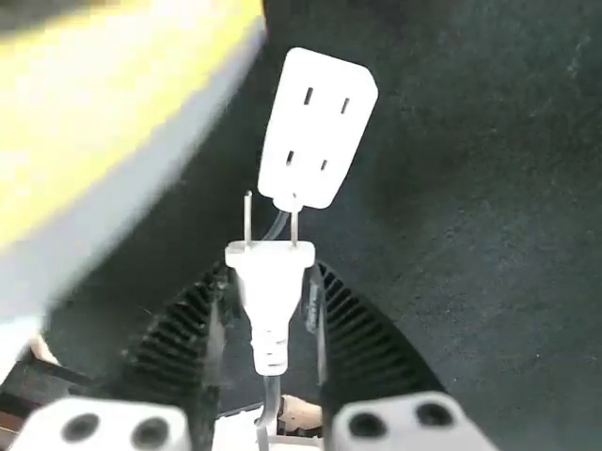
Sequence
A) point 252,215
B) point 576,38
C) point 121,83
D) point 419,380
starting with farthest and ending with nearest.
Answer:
1. point 252,215
2. point 576,38
3. point 419,380
4. point 121,83

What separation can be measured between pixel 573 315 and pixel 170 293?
0.196m

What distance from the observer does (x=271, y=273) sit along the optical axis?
0.430 feet

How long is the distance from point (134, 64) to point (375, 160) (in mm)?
116

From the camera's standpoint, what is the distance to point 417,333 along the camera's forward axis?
220mm

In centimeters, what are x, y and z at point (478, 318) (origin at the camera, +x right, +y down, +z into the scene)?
(9.0, 4.8, 21.1)

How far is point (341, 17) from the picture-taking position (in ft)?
0.445

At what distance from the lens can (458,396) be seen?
24.9cm

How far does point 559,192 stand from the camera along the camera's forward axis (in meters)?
0.168

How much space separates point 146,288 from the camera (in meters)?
0.211

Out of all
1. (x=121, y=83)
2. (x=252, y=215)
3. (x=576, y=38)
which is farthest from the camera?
(x=252, y=215)

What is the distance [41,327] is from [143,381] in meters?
0.185

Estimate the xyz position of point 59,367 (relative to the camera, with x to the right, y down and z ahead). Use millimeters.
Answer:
(-140, 88, 255)

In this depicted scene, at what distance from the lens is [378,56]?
142mm

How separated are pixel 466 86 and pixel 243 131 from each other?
0.080m

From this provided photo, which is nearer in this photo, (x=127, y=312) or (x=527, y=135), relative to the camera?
(x=527, y=135)

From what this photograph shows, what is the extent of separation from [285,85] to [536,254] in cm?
13.4

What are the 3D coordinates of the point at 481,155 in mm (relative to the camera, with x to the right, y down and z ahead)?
(70, -24, 161)

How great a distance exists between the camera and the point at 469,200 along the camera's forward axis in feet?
0.566

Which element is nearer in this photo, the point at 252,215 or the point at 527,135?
the point at 527,135

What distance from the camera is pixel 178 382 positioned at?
0.280 ft

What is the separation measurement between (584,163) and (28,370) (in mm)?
302

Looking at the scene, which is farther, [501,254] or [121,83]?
[501,254]
